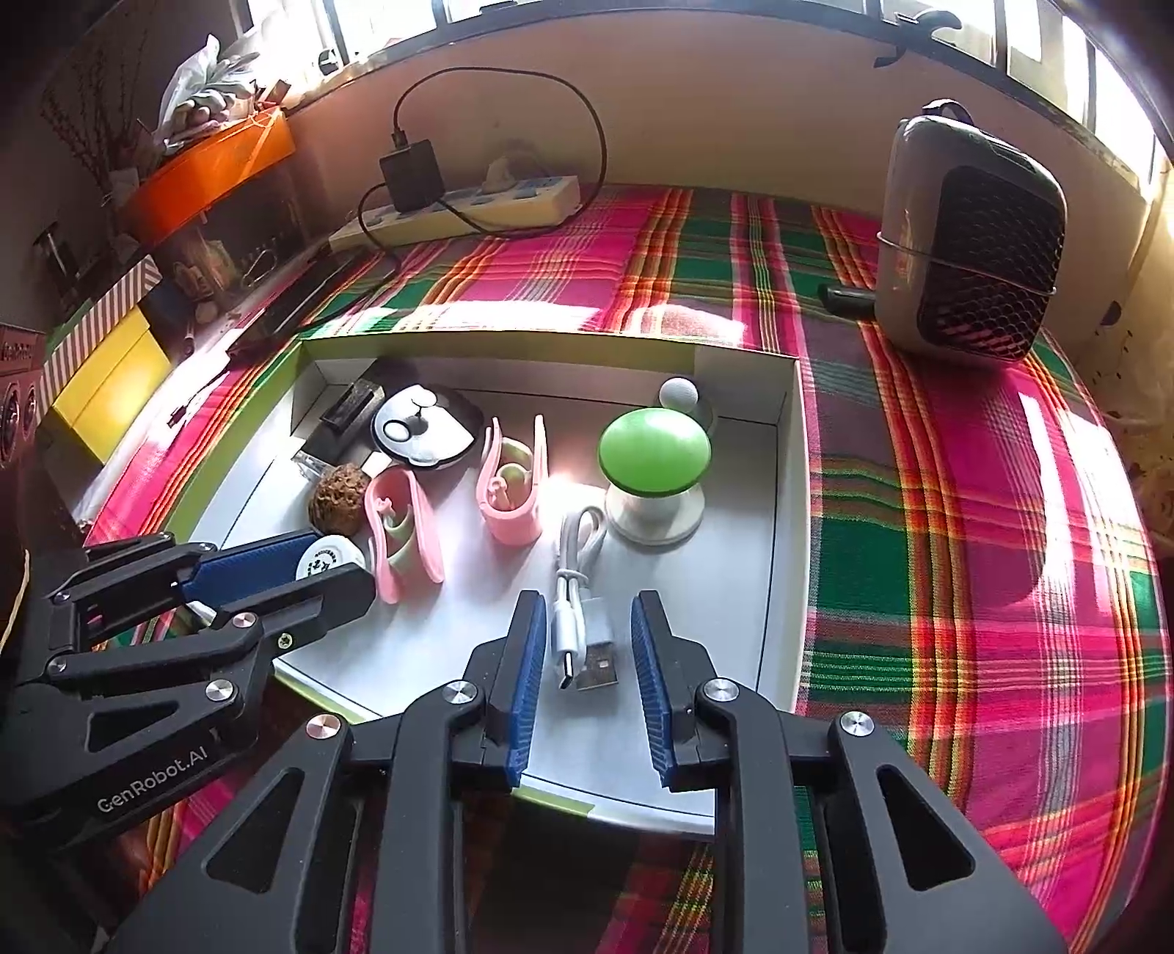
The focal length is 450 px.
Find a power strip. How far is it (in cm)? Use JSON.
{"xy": [536, 203], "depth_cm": 30.6}
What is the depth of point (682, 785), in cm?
6.6
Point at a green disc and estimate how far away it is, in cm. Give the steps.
Position in the image: (654, 452)
Edges: (598, 452), (710, 452)
Size in pixels = 710 − 598 = 112 px
Real size ≈ 3.3 cm
Depth = focal length × real size / size in pixels = 450 × 3.3 / 112 = 13.3 cm
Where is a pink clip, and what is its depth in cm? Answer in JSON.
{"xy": [393, 492], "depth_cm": 15.6}
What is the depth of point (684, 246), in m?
0.277
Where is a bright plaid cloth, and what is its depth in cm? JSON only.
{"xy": [943, 577], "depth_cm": 12.3}
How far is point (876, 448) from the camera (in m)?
0.159
